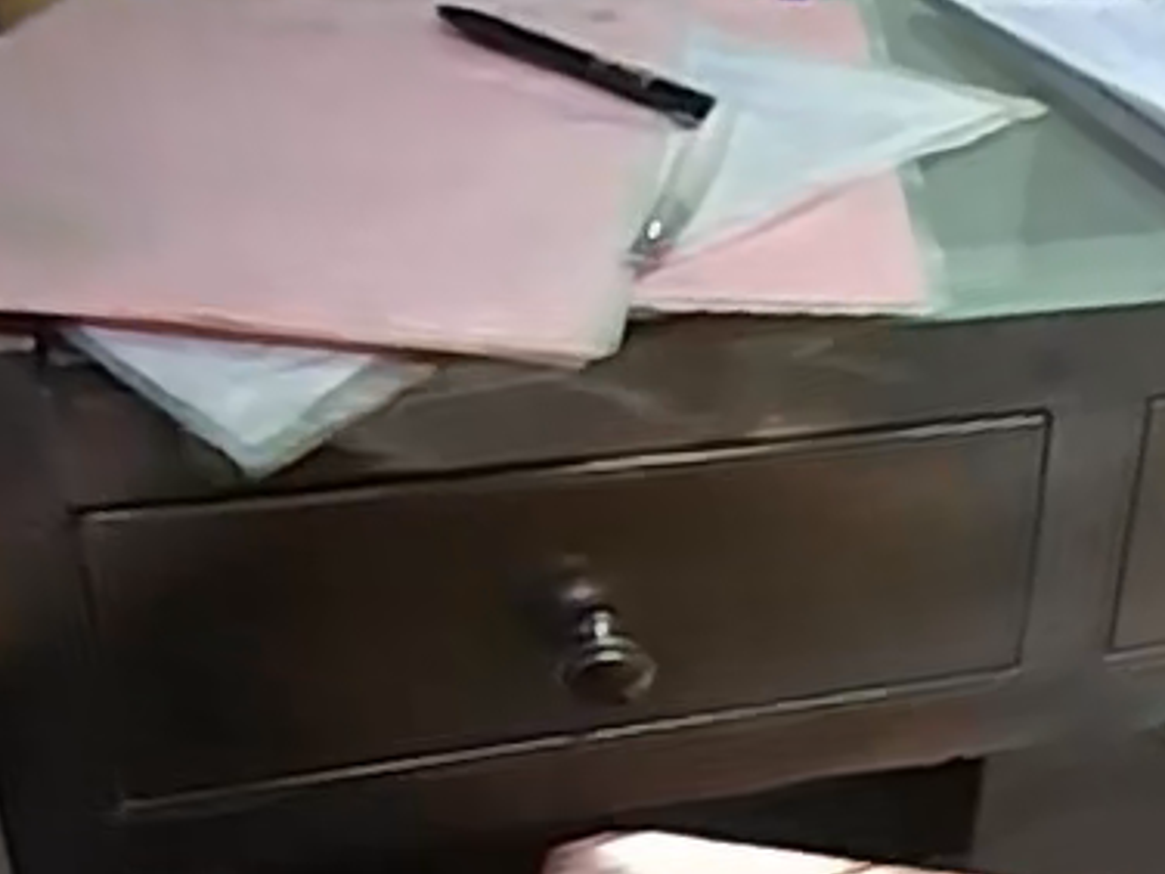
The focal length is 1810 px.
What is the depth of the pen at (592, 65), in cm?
57.4
